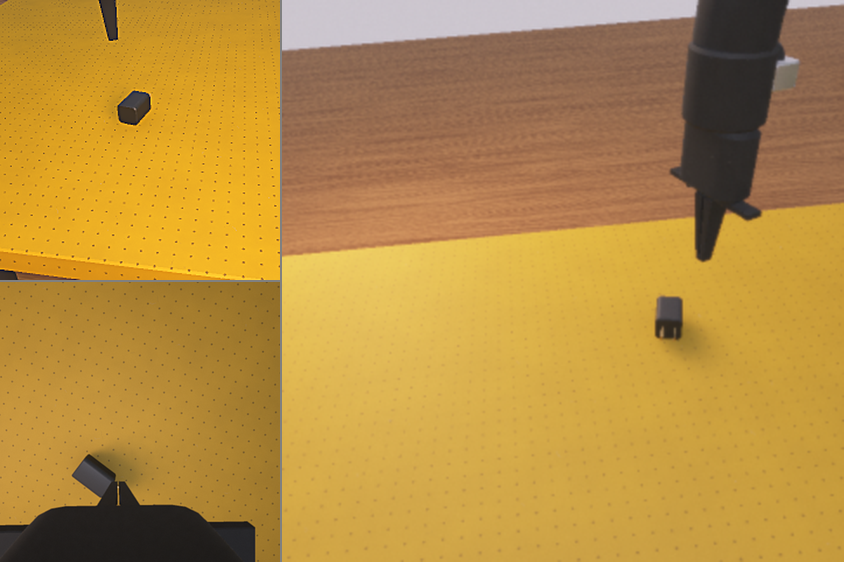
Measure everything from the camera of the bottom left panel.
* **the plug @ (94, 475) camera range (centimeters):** 22.3
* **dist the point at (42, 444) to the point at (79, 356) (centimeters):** 11.6
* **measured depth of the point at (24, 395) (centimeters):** 24.0
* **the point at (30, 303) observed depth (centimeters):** 23.7
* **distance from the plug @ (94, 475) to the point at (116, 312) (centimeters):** 18.9
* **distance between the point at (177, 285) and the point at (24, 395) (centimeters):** 22.1
